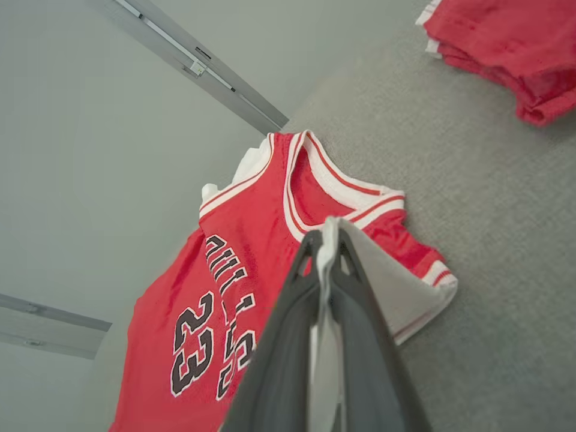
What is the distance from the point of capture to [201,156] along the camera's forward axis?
0.797 metres

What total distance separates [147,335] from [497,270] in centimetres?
41.8

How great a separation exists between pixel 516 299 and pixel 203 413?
0.250 metres

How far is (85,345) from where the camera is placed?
3.530 ft

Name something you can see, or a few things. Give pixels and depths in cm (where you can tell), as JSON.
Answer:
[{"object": "jersey", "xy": [219, 288], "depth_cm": 31.4}, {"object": "white cloth", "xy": [324, 252]}]

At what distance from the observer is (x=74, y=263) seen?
970 millimetres

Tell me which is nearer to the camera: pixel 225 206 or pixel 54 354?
pixel 225 206

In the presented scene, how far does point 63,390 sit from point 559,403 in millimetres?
1285

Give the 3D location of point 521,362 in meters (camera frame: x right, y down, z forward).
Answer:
(0.101, 0.064, 0.118)

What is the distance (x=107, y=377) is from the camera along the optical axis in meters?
0.471

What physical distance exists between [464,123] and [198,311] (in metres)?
0.311

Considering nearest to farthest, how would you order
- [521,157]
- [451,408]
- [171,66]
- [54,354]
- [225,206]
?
[451,408], [521,157], [225,206], [171,66], [54,354]

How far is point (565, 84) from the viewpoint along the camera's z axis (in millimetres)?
128

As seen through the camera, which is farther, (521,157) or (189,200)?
(189,200)

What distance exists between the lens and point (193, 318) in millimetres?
337

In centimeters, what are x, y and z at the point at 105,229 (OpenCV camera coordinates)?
(-53.1, 3.9, 90.5)

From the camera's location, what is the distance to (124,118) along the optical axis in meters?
0.714

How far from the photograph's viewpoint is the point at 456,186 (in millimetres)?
172
